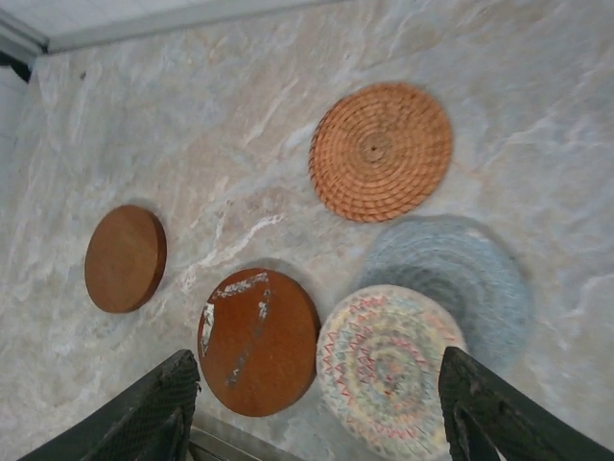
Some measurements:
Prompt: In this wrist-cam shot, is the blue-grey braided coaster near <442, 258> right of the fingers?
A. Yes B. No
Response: A

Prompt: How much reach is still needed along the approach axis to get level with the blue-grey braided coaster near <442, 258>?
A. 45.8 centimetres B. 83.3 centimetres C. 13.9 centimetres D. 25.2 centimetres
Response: C

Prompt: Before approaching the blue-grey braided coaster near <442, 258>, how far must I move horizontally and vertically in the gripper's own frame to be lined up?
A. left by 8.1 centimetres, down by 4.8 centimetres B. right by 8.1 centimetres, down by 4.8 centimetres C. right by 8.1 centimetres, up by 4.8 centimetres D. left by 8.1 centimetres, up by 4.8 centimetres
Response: B

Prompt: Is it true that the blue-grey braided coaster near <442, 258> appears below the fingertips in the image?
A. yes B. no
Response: B

